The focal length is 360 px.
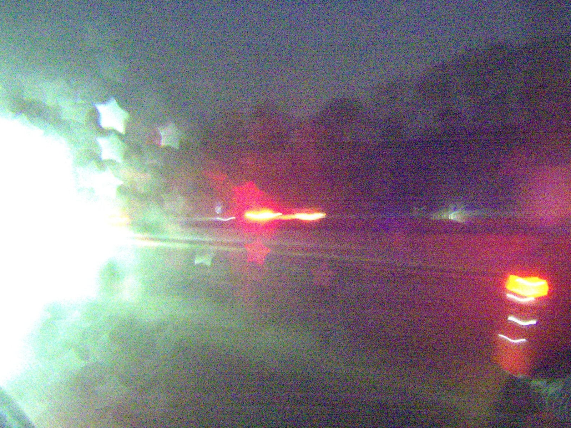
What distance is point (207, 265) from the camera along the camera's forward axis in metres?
10.9

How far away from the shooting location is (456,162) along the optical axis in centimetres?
3932

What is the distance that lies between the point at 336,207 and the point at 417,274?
36.1m

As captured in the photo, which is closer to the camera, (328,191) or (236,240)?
(236,240)

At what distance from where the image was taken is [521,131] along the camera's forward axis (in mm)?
40277

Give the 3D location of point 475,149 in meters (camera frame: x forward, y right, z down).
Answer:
(41.37, 21.71, -7.11)

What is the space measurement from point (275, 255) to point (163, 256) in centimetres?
436

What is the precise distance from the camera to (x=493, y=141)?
47383 millimetres

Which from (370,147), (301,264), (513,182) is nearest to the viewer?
(301,264)

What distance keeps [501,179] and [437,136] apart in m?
17.6

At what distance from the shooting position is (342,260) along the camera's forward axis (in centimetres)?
1181

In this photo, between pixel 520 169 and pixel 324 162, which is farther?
pixel 324 162

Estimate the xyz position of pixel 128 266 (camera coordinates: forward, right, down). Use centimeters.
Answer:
(1080, -483, 159)

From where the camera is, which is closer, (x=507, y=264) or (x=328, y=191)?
(x=507, y=264)

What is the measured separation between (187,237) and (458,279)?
1258 centimetres

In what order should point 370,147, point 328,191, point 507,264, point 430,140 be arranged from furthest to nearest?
point 370,147
point 430,140
point 328,191
point 507,264

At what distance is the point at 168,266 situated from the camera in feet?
36.1

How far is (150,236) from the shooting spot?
20.2 meters

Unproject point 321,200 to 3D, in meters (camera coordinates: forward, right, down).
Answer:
(47.46, 4.77, -1.72)

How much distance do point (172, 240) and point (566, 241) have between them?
59.4ft

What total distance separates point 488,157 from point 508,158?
275 centimetres

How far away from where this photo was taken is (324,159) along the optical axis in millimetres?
64362

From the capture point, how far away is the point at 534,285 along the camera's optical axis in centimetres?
239
